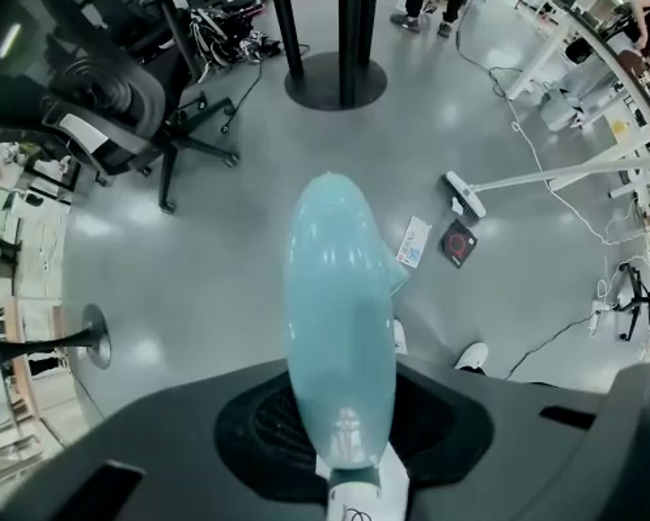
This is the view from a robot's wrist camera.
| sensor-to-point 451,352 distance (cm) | 70.4 |
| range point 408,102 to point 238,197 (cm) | 100.7 |
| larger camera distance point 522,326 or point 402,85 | point 402,85 |
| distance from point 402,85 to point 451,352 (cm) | 142.9 |
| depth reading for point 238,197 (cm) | 86.7 |
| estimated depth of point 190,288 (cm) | 85.7 |
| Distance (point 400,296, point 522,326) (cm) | 68.6 |
